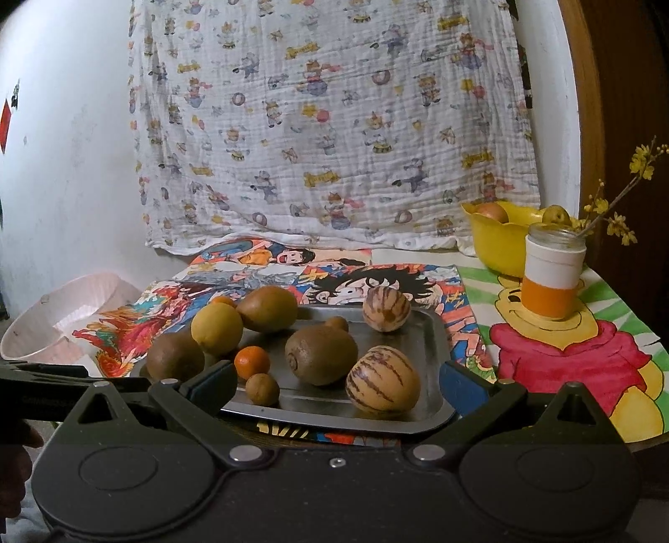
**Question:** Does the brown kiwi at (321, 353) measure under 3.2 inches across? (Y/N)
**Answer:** Y

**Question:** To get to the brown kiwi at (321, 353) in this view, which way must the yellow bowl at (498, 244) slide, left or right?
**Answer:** left

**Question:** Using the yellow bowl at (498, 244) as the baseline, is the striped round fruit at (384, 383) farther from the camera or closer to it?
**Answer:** closer

